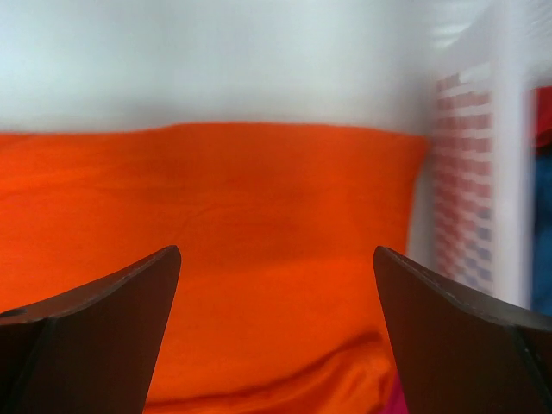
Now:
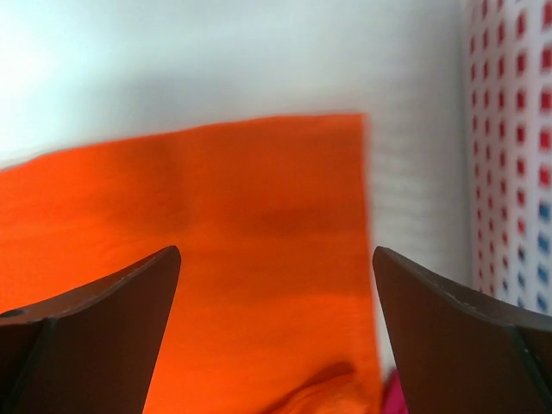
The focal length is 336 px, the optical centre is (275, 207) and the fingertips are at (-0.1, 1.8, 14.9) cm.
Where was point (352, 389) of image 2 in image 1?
[379, 354]
